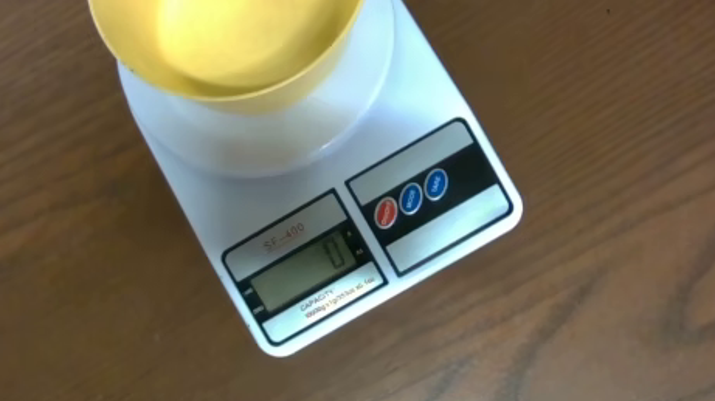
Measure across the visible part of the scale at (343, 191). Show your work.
Physical size ≈ 15.0 cm
Opposite edges: (189, 219), (448, 74)
Apparent size = √((448 - 189)² + (219 - 74)²) = 297 px
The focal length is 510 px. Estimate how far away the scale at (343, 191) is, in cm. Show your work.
Distance = focal length × physical size / apparent size = 510 × 15.0 / 297 = 25.8 cm
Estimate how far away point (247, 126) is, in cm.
24.0
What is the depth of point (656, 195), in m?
0.260
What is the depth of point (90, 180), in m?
0.288
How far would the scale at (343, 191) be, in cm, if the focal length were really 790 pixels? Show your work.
Distance = focal length × physical size / apparent size = 790 × 15.0 / 297 = 39.9 cm
